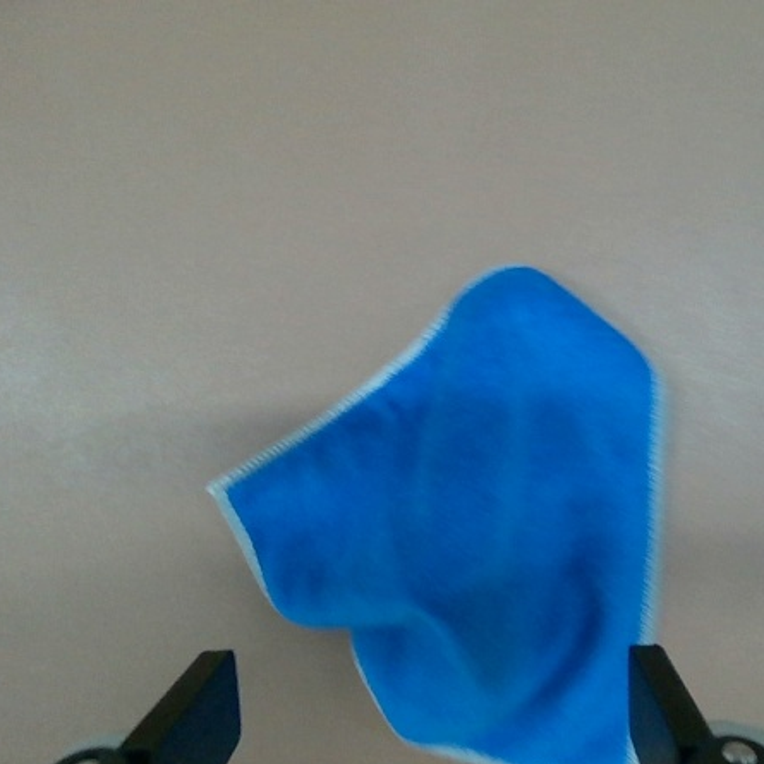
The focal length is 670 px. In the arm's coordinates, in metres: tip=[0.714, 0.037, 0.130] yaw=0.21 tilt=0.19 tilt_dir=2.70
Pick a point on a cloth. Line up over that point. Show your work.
Cloth: pixel (462, 515)
Going straight down, the gripper lands at: (493, 554)
Gap right in the picture ≈ -0.013 m
Gap up in the picture ≈ 0.017 m
Picture right, in the arm's axes = (cos(yaw), sin(yaw)) = (cos(0.21), sin(0.21)) = (0.978, 0.208)
Picture up, in the arm's axes = (-sin(yaw), cos(yaw)) = (-0.208, 0.978)
Move = gap right × picture right + gap up × picture up = -0.013 × (0.978, 0.208) + 0.017 × (-0.208, 0.978) = (-0.016, 0.014) m
Target = tip + move = (0.714, 0.037) + (-0.016, 0.014) = (0.698, 0.051) m
Distance to move = √((-0.016)² + 0.014²) = 0.021 m
Lined up to begin with (within 0.02 m)? 0.021 ≥ 0.02, so no
